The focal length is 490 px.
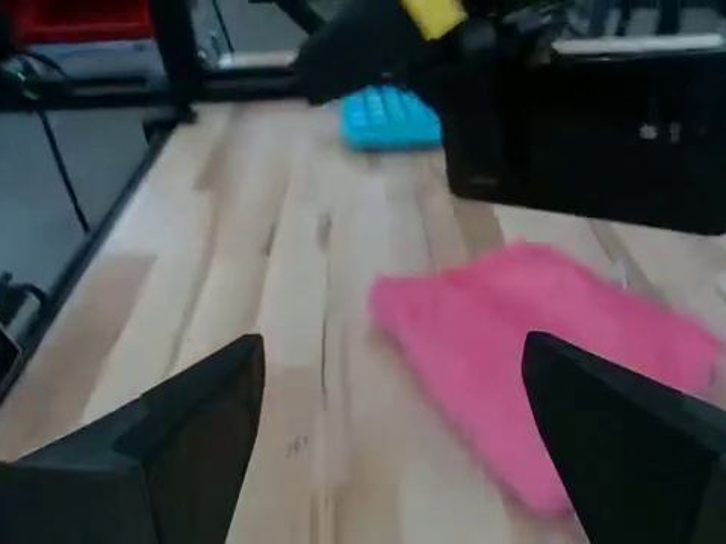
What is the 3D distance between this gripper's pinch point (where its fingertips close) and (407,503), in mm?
153

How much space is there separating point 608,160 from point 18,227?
261.1cm

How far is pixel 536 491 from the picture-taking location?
224mm

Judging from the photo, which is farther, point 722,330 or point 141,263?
point 141,263

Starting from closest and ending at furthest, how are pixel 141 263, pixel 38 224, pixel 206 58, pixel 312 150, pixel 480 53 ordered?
pixel 480 53 → pixel 141 263 → pixel 312 150 → pixel 206 58 → pixel 38 224

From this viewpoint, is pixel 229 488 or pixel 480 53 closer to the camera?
pixel 229 488

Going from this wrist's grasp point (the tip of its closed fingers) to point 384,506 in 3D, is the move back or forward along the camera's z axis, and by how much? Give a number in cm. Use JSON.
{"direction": "forward", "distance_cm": 12.1}

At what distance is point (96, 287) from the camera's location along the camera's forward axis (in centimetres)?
35.9

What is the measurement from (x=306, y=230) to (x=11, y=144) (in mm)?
3315

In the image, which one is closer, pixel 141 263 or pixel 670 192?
pixel 670 192

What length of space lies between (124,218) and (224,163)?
0.392ft

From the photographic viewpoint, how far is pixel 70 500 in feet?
0.137

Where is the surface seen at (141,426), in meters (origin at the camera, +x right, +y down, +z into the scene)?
(-0.029, 0.020, 0.062)

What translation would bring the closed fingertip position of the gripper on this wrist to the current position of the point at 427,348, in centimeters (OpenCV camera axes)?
(2.9, 2.6, 18.1)

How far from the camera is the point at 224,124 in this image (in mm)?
580

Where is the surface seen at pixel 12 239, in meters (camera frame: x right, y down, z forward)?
(-1.557, -0.144, 2.135)

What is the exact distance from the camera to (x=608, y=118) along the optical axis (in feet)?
0.720

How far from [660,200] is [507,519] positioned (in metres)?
0.161

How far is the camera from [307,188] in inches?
18.18

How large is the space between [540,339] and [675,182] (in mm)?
160

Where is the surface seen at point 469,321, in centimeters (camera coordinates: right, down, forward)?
(6.5, 3.0, 30.4)

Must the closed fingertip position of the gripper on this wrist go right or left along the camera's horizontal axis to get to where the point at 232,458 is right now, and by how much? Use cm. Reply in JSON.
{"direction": "left", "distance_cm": 3.0}

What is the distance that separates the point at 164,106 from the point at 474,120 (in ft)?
1.648

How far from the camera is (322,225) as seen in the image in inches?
16.24

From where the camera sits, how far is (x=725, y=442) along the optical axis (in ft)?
0.205

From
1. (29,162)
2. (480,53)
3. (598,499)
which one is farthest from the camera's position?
(29,162)

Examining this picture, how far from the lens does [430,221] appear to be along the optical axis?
1.351 ft
